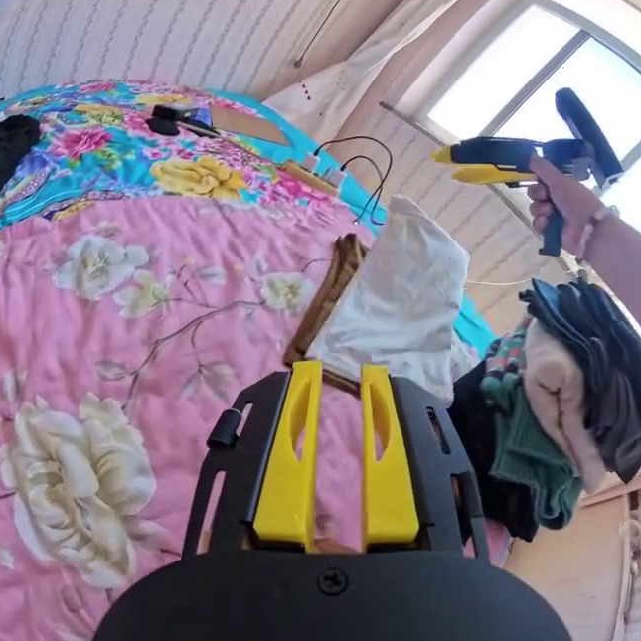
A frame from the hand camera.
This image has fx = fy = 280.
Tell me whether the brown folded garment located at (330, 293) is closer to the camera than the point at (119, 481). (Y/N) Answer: N
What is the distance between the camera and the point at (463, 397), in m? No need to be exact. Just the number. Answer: 0.48
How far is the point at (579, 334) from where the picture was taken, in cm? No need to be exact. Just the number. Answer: 31
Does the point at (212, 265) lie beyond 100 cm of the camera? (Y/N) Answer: N
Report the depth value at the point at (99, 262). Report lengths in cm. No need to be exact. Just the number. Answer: 35
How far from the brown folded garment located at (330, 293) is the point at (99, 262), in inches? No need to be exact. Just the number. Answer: 16
